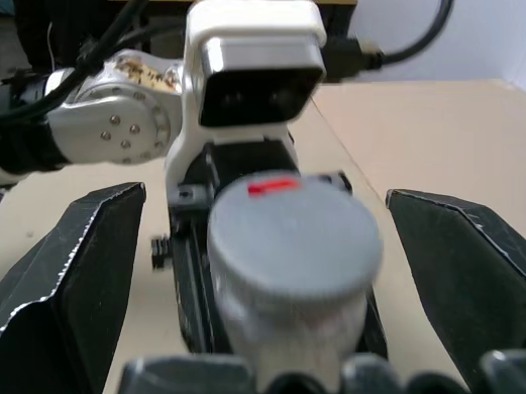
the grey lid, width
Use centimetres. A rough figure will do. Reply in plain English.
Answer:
Something like 4 centimeters.
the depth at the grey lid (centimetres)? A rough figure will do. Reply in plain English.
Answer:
Its depth is about 10 centimeters.
